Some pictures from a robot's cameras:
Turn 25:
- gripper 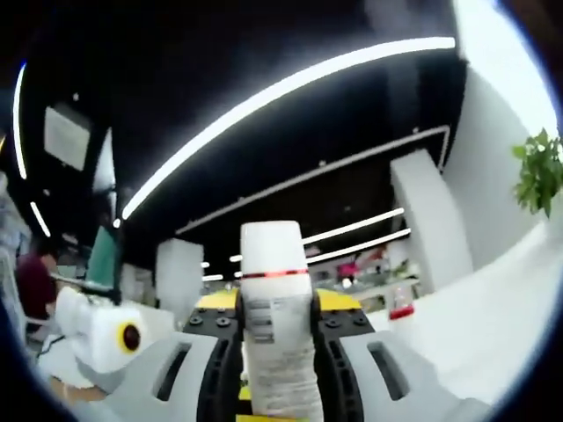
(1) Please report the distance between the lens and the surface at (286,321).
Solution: 8.0 cm.
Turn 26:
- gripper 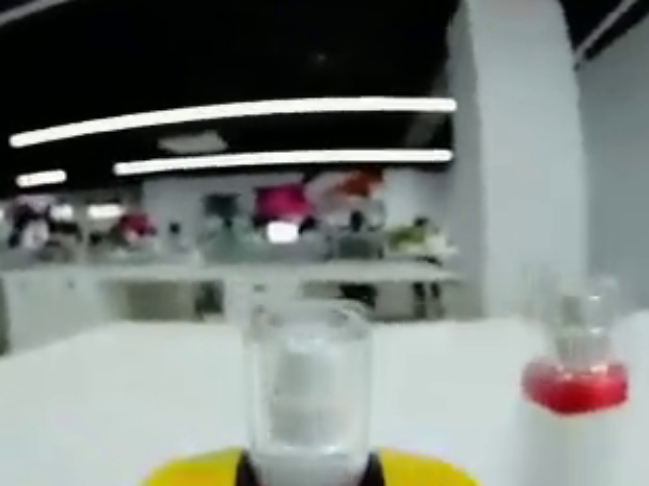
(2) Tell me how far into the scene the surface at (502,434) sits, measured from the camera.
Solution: 35.4 cm.
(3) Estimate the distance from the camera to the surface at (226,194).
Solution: 476.2 cm.
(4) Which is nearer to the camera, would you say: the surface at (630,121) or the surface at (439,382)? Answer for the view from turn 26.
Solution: The surface at (439,382).
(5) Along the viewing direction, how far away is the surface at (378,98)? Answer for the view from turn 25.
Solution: 173.2 cm.
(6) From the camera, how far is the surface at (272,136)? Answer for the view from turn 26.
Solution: 471.0 cm.
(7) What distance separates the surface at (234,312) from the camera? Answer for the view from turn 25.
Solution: 7.7 cm.
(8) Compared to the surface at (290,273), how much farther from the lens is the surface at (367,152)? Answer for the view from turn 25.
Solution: 228.9 cm.
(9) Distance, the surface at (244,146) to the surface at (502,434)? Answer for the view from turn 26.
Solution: 464.9 cm.
